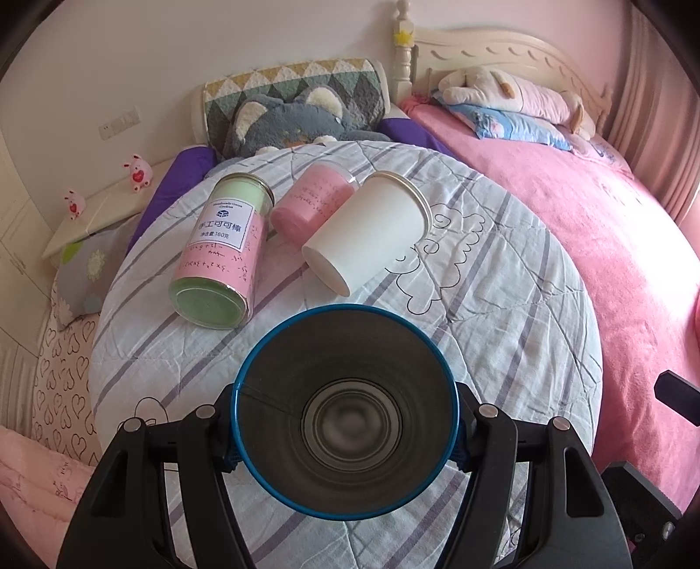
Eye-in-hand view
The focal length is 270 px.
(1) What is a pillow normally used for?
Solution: Resting your head on.
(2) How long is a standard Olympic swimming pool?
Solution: A standard Olympic swimming pool is 50 metres long.
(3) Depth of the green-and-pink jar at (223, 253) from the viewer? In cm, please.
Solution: Around 17.4 centimeters.
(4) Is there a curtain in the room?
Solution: Yes, on the right.
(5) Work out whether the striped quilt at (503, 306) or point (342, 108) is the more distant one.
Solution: Point (342, 108).
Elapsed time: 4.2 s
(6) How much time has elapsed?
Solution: 4.2 seconds have elapsed.
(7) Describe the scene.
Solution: A gripper holds a blue-rimmed, cup-like container over a round surface covered in striped quilted cloth. A white cup, a pink container and a labelled pink and green canister lie on the cloth. Behind are a grey plush toy, a pink bed with pillows and a pale wall.
